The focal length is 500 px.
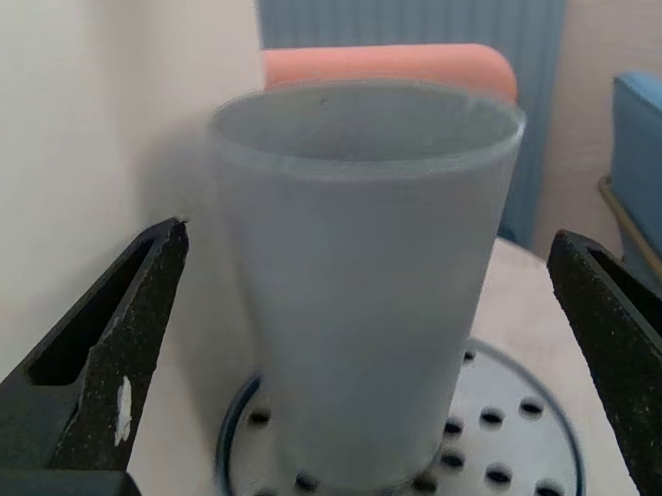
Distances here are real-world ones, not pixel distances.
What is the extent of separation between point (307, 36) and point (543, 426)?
3.225 ft

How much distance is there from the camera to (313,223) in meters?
0.108

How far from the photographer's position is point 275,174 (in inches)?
4.13

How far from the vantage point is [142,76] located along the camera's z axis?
0.398ft

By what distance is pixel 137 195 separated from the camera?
0.411ft

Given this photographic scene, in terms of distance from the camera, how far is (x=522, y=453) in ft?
0.539

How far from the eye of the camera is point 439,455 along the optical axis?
0.546 ft

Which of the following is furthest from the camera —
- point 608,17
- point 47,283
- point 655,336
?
point 608,17

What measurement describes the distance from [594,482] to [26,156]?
233 millimetres

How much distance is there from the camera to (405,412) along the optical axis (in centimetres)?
14.3

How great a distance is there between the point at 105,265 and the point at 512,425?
143 mm

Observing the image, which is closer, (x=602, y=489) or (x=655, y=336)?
(x=655, y=336)

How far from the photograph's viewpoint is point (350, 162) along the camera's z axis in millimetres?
167

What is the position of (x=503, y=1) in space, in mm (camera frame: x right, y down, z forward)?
(302, -432, 890)

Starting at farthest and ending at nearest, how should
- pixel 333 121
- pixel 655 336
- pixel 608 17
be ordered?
pixel 608 17
pixel 333 121
pixel 655 336

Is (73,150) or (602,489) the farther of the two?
(602,489)

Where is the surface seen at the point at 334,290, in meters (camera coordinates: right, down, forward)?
(0.001, 0.010, 0.117)

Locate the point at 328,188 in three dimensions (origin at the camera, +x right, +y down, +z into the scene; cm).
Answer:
(-0.1, -1.2, 10.2)

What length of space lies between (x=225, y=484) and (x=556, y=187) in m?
1.026

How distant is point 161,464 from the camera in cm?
15.2

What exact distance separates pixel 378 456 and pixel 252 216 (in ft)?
0.279

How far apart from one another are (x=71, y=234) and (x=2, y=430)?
0.192ft

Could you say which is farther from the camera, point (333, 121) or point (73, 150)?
point (333, 121)
